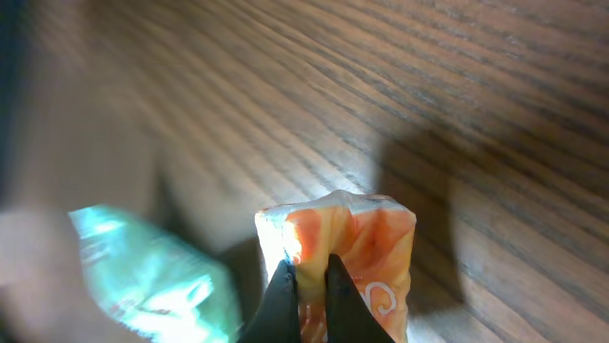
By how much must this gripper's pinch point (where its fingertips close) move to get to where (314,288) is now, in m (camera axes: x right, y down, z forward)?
(0.004, -0.001, -0.008)

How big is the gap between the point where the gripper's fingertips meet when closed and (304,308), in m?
0.009

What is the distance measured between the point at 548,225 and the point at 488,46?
65 mm

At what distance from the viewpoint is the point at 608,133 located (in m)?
0.094

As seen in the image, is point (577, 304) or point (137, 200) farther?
point (137, 200)

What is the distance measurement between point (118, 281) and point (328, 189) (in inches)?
5.16

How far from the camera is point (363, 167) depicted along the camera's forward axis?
5.35 inches

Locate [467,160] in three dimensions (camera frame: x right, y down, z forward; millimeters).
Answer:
(62, -4, 114)

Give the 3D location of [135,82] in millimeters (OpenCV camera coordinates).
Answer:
(-116, -61, 215)

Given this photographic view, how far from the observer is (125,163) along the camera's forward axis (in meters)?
0.234

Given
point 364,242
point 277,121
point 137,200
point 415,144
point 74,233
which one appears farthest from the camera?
point 74,233

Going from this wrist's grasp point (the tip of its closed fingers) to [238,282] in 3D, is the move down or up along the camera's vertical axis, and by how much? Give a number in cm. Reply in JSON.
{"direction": "down", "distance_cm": 3.3}

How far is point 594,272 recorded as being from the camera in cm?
9.9

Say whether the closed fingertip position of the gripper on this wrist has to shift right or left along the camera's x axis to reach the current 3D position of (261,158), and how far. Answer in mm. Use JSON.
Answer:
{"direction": "left", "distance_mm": 21}

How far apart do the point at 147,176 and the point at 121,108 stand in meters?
0.056

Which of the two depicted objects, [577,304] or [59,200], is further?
[59,200]

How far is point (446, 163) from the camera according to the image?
0.388 feet

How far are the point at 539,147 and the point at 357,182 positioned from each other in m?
0.067

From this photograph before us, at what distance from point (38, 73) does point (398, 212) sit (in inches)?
14.06

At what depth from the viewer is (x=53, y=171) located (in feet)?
0.992

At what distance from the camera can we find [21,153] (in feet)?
1.110

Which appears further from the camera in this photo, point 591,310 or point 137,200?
point 137,200

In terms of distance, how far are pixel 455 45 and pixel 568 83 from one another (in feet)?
0.121

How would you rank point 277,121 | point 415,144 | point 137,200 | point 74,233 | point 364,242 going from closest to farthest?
point 364,242
point 415,144
point 277,121
point 137,200
point 74,233

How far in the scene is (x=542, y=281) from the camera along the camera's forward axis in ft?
0.350

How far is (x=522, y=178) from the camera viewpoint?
0.106 m

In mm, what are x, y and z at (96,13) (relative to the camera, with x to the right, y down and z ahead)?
(-153, -117, 228)
